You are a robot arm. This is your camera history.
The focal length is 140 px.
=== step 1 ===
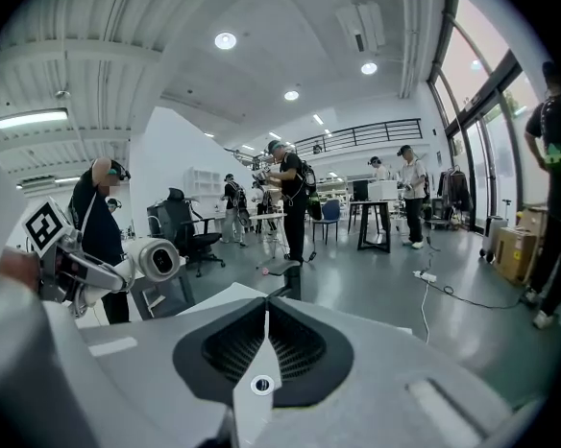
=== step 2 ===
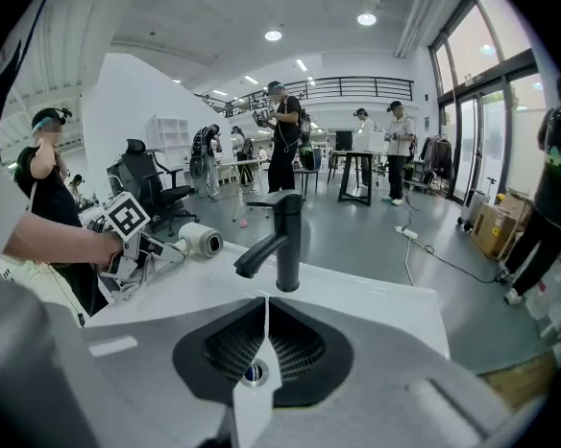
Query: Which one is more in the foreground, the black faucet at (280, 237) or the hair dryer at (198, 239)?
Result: The black faucet.
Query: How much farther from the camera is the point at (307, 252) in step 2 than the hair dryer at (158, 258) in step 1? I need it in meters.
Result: 0.89 m.
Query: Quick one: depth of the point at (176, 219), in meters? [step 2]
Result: 1.71 m.
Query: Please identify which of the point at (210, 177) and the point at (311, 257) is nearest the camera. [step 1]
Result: The point at (311, 257).
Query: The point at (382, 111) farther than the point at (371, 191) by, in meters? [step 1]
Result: 2.11 m.
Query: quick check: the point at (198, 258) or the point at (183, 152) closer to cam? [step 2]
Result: The point at (198, 258).
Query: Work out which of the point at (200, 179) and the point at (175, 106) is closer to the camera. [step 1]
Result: The point at (200, 179).
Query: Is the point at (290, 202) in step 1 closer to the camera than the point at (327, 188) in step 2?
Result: Yes.
